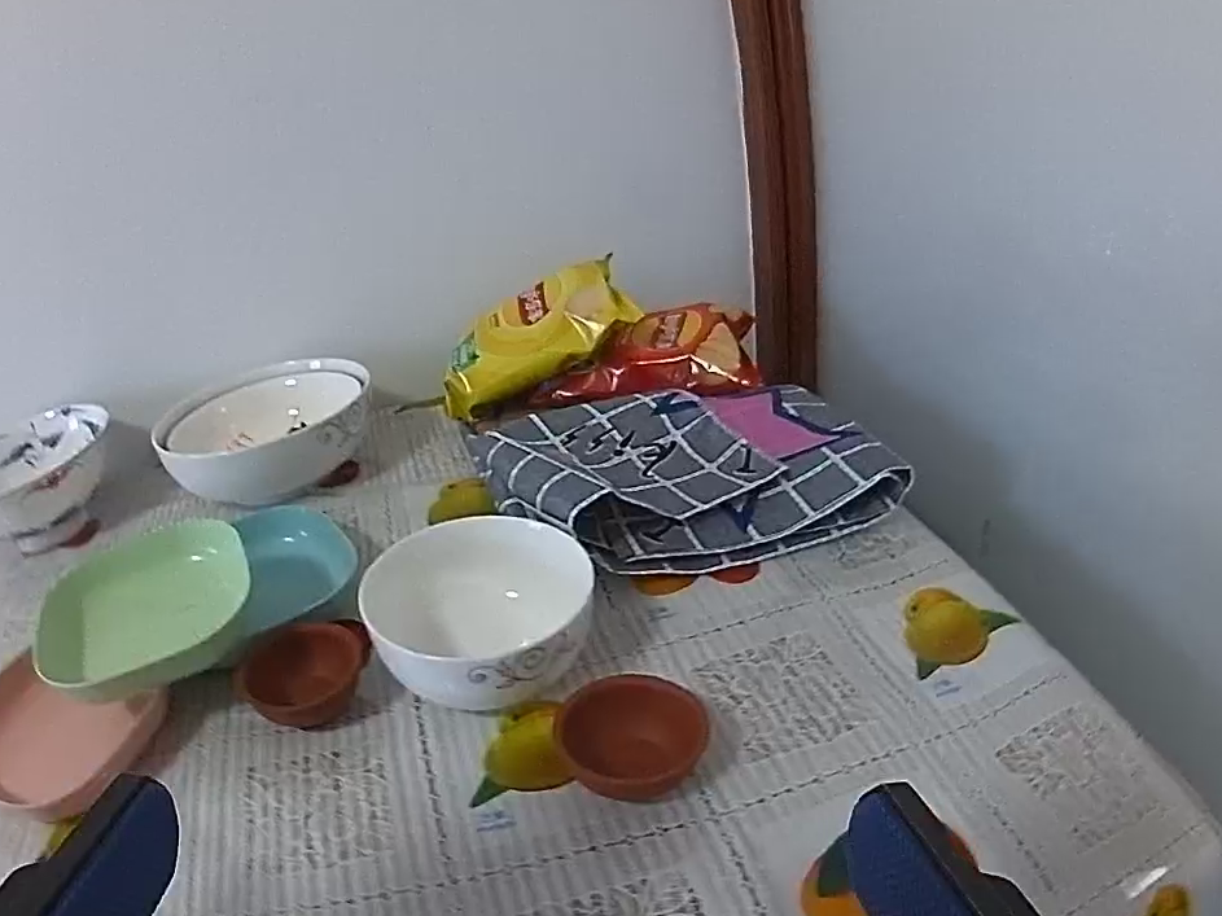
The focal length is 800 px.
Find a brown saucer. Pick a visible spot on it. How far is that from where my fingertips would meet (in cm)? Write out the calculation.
Where the fingertips would meet: pixel (519, 777), depth ~ 12.9 cm
Brown saucer: pixel (629, 736), depth ~ 37.2 cm
Ahead = object depth - fingertip depth = 37.2 - 12.9 = 24.3 cm
Right of the fingertips ~ 5.4 cm
Down from the fingertips ~ 4.9 cm
Straight-line distance = sqrt(ahead**2 + right**2 + down**2) = sqrt(24.3**2 + 5.4**2 + 4.9**2) = 25.4 cm
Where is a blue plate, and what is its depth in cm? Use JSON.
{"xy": [298, 555], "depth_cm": 55.2}
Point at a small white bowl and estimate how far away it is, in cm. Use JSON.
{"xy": [478, 606], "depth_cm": 45.4}
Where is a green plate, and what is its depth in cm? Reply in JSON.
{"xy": [147, 613], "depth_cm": 46.8}
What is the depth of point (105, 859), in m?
0.09
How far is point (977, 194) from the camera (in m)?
0.49
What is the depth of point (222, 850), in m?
0.35
